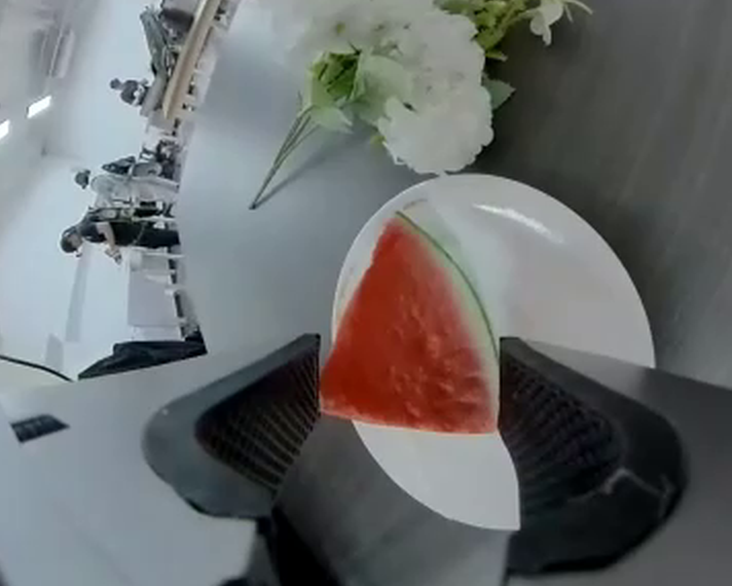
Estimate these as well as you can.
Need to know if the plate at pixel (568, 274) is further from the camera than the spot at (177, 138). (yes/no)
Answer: No
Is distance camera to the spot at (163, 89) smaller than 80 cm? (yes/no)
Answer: No
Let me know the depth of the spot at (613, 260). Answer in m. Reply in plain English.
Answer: The z-distance from the camera to the spot at (613, 260) is 0.079 m.
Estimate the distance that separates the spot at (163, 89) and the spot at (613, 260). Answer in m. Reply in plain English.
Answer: A string stretched from the spot at (163, 89) to the spot at (613, 260) would measure 2.677 m.
